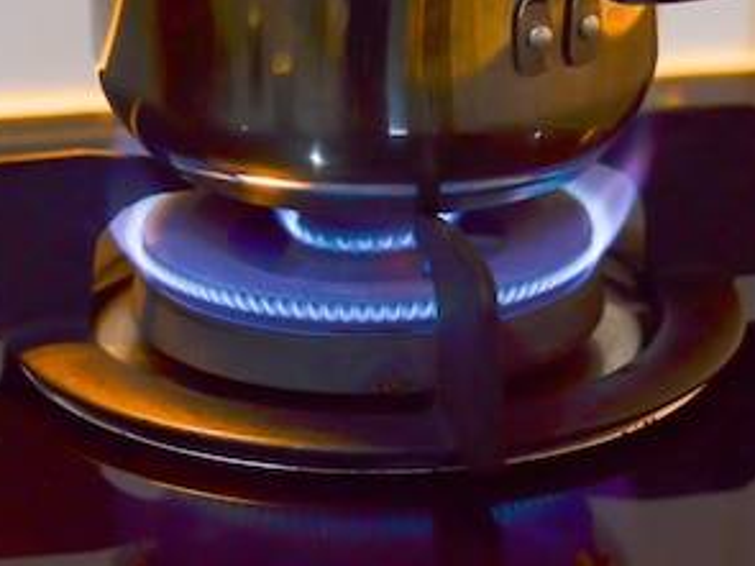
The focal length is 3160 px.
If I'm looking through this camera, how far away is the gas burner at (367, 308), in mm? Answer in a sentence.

Relative to the camera, the gas burner at (367, 308) sits at a depth of 922 millimetres.

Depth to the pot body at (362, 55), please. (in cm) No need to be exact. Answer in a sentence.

From where the picture was taken, the pot body at (362, 55) is about 88 centimetres away.

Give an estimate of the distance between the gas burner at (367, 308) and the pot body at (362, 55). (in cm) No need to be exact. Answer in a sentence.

In the real scene, the gas burner at (367, 308) and the pot body at (362, 55) are separated by 9 centimetres, point to point.

